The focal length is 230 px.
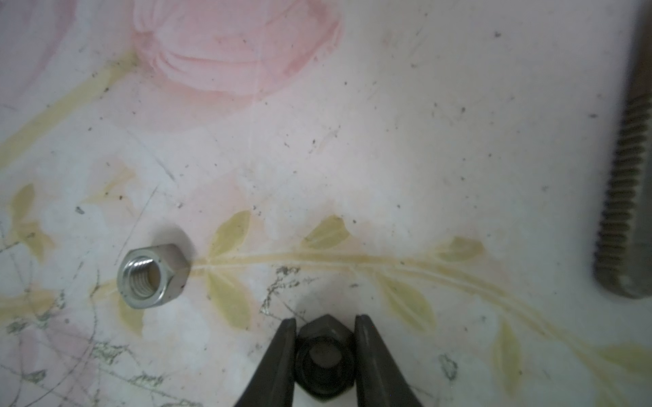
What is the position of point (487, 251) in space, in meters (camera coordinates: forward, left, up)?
(0.095, -0.069, -0.020)

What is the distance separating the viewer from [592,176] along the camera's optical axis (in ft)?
0.308

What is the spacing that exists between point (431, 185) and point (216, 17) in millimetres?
130

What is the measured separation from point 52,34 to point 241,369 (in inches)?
7.55

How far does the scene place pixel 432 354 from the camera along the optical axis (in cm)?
9.4

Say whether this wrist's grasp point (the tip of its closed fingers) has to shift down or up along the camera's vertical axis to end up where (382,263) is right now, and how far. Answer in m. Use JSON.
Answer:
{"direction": "up", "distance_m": 0.026}

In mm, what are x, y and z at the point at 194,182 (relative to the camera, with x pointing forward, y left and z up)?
(109, 61, 8)

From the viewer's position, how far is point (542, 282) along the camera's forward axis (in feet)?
0.303

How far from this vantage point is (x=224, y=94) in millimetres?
112

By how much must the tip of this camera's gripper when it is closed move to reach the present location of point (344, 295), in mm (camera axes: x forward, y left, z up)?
(4, -9, 12)

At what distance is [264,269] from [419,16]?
0.428 feet

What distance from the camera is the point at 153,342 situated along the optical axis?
0.343 ft

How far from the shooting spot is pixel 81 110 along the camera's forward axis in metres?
0.118

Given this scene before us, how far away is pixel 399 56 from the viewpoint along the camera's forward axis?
10.6cm

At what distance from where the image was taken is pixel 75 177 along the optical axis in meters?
0.115

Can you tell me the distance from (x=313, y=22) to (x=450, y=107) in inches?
2.95

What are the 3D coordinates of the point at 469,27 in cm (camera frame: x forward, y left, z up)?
(10.4, -6.7, 7.4)

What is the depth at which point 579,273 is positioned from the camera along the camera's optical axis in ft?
0.300

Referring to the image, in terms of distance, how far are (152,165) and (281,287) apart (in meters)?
0.084

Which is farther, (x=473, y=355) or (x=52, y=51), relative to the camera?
(x=52, y=51)

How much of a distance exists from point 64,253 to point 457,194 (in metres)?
0.187

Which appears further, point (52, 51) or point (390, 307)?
point (52, 51)

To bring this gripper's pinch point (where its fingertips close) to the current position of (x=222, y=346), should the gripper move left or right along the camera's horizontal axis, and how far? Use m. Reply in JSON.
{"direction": "left", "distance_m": 0.045}

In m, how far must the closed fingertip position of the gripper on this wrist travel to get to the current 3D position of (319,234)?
0.037
